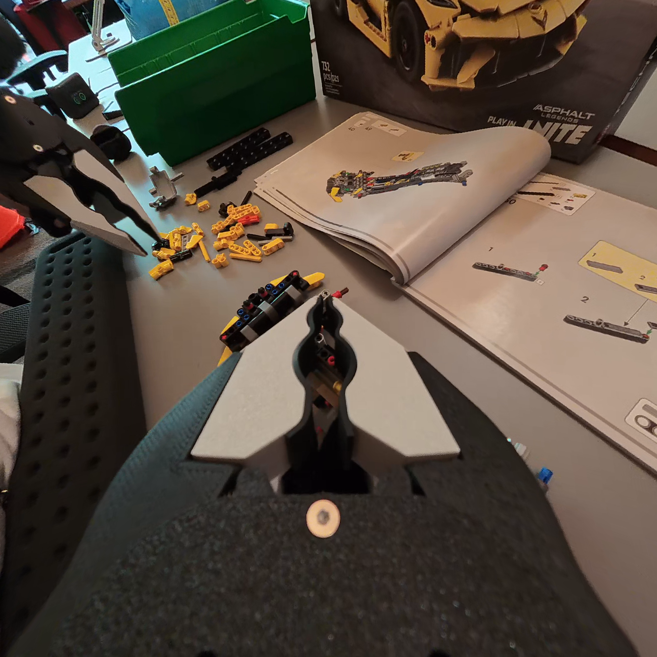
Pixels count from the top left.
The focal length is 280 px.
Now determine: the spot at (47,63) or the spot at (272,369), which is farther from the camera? The spot at (47,63).
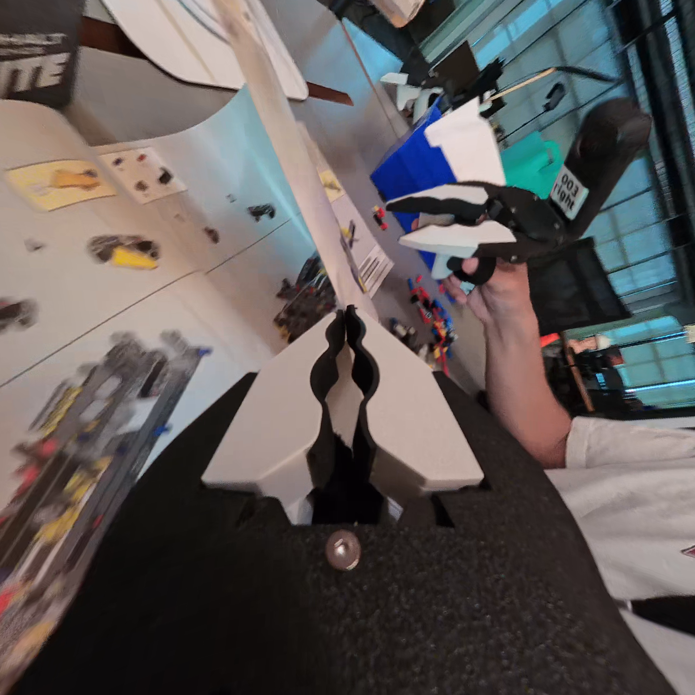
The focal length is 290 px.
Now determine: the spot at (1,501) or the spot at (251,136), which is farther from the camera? The spot at (251,136).
